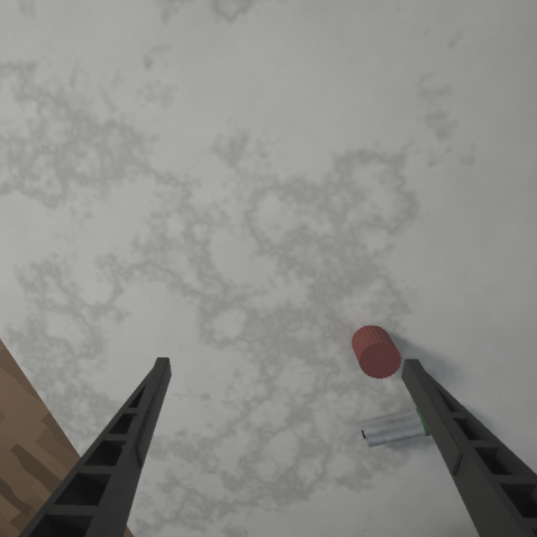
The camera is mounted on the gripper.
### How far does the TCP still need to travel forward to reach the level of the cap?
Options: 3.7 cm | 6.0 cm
3.7 cm

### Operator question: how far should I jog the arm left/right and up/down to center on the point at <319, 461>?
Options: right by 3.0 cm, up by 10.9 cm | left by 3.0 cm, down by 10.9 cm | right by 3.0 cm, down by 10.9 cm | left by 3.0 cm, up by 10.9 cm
right by 3.0 cm, down by 10.9 cm

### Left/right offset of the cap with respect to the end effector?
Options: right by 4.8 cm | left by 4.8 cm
right by 4.8 cm

